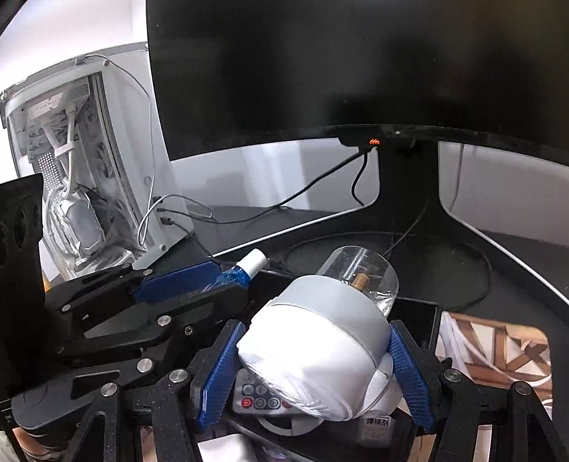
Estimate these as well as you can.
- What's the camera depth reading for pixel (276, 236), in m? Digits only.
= 0.387
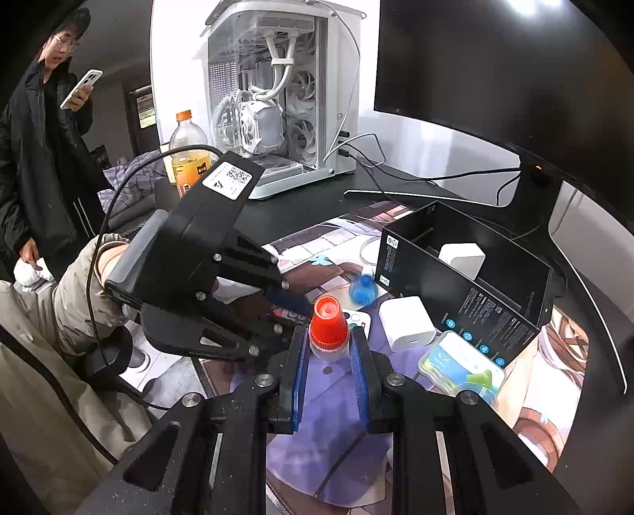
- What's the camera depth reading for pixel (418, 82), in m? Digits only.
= 0.276
